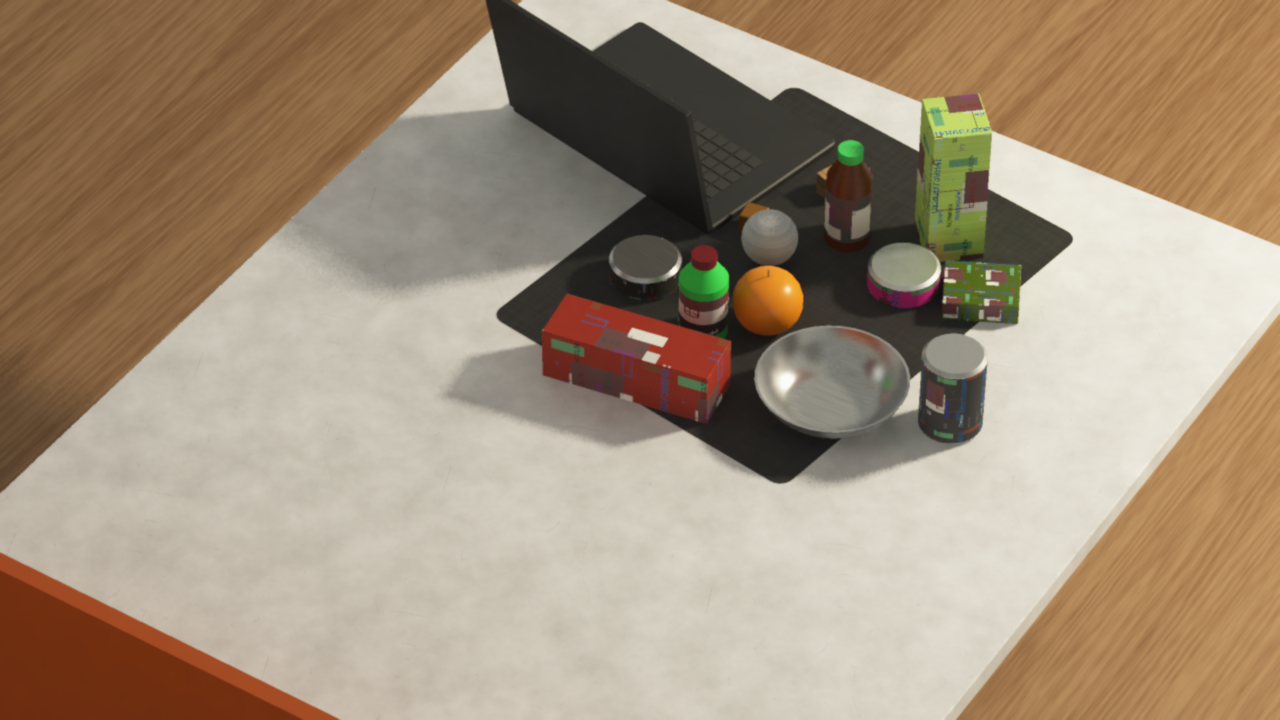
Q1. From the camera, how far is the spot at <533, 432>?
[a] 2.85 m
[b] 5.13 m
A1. b

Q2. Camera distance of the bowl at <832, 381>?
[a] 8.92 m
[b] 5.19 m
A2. b

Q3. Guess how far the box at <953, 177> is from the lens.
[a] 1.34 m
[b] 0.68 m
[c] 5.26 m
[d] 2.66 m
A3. c

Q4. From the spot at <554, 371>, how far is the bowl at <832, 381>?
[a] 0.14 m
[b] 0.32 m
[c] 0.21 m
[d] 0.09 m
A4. b

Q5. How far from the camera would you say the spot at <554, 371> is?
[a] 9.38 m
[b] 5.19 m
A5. b

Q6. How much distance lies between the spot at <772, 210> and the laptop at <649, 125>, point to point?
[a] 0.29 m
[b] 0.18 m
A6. b

